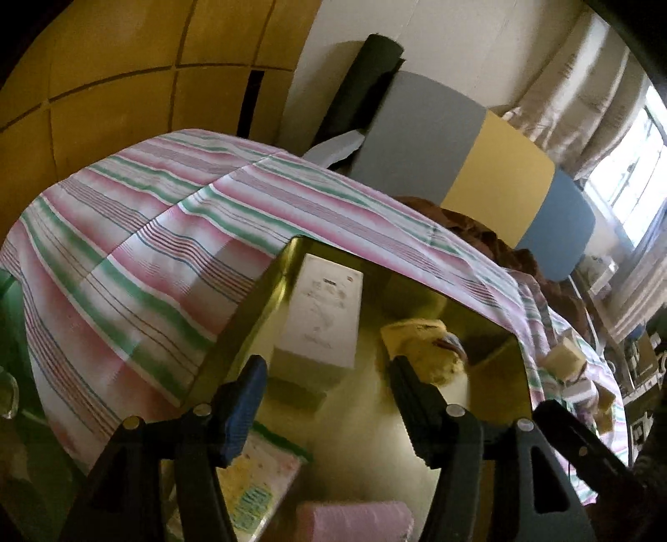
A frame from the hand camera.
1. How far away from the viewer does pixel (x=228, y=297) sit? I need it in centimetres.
22.3 cm
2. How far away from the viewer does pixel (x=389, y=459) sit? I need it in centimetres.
16.9 cm
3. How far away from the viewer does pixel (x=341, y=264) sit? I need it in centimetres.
24.1 cm
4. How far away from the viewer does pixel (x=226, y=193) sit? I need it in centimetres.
32.4 cm
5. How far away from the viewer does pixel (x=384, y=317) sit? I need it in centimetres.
26.2 cm
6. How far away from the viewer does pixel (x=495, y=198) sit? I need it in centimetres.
79.7 cm
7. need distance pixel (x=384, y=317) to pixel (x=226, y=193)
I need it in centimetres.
26.9 cm
